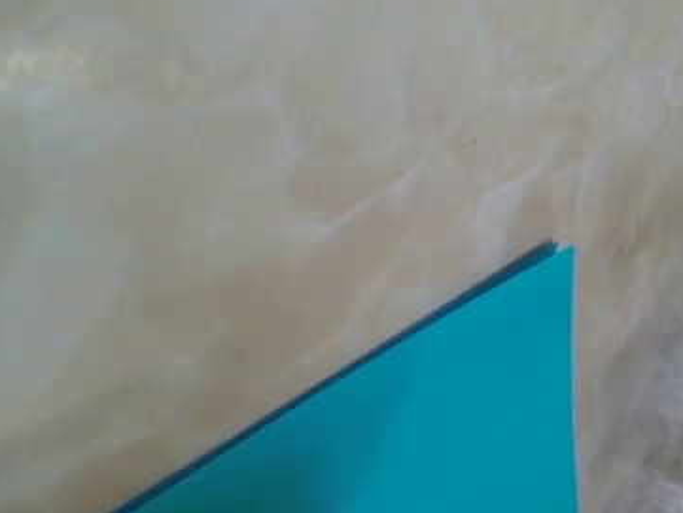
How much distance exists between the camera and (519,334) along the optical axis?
0.124 metres

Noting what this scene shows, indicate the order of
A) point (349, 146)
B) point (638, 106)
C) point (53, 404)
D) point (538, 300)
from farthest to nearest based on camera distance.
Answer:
point (638, 106), point (538, 300), point (349, 146), point (53, 404)

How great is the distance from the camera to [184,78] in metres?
0.063

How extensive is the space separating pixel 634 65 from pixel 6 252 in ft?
0.417

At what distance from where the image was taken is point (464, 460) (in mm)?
117

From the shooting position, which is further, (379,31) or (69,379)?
(379,31)

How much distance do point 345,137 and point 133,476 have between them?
0.133 feet

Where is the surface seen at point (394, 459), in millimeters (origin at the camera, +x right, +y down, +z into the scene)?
(7, 28, 100)

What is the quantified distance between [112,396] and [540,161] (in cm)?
8.2

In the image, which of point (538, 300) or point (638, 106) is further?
point (638, 106)

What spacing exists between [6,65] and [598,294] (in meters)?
0.136

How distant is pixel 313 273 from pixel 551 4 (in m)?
0.059

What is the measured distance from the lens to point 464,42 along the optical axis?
95mm

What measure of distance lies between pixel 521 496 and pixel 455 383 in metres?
0.041

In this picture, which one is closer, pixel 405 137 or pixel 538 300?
pixel 405 137

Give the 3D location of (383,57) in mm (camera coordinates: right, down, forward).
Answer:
(5, -21, 83)

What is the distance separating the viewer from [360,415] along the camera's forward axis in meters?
0.092

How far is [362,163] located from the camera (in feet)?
0.276

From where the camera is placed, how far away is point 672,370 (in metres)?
0.241

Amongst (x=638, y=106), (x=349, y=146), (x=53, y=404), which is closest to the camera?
(x=53, y=404)

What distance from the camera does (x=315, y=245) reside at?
81 millimetres

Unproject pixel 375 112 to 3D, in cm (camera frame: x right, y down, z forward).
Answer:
(0.4, -1.6, 8.4)

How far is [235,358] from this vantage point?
7.5 centimetres
